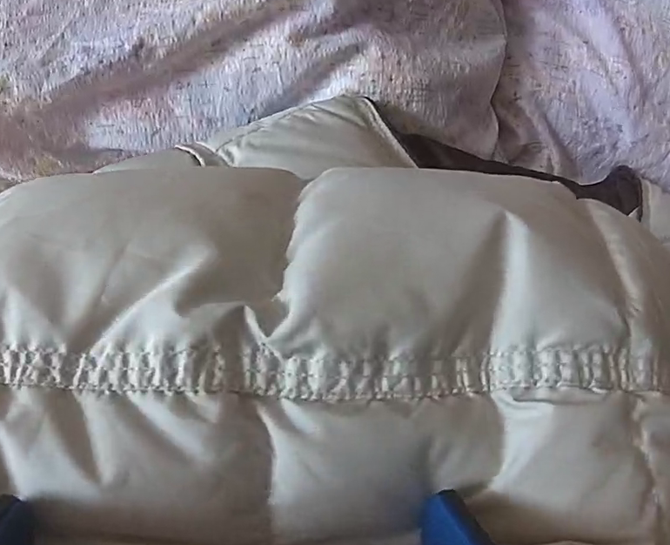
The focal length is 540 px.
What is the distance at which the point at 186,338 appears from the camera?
11.3 centimetres

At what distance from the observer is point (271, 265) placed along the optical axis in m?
0.130

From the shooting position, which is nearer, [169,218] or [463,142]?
[169,218]

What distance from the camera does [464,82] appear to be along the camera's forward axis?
0.293 metres

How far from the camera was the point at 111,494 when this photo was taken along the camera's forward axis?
0.097 metres

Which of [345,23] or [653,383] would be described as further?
[345,23]

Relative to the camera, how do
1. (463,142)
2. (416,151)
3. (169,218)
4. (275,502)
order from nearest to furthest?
(275,502) → (169,218) → (416,151) → (463,142)

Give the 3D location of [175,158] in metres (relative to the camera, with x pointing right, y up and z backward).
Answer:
(-0.073, 0.056, -0.240)

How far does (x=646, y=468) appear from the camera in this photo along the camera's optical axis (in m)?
0.109

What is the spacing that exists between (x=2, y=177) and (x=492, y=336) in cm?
26.9

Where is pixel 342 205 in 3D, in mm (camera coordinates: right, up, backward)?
(2, 18, -145)

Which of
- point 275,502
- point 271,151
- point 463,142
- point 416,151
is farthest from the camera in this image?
point 463,142

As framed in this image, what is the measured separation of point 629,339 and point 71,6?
11.90 inches

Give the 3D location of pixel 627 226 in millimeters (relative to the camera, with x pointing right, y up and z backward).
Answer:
(98, 19, -159)

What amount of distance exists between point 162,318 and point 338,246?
0.046 metres

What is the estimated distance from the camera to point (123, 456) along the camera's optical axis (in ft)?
0.327

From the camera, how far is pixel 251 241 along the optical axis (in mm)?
134

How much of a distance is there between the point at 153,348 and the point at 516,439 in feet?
0.277

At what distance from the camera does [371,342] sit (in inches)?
4.63

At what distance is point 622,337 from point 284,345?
8.7cm

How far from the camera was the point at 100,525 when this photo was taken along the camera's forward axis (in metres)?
0.097

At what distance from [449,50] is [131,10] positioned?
0.179 meters

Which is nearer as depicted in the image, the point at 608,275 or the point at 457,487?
the point at 457,487
